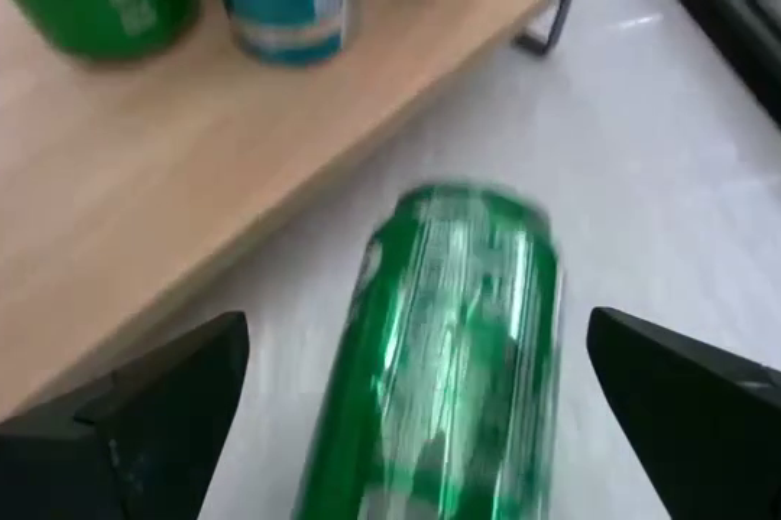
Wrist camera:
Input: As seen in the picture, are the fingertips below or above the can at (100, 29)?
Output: below
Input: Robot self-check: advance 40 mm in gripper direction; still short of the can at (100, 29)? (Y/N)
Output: Y
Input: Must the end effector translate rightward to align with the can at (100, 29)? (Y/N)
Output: N
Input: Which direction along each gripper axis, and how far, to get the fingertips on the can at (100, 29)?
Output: 110 mm left; 75 mm up; 92 mm forward
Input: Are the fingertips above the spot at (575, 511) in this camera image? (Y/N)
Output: Y
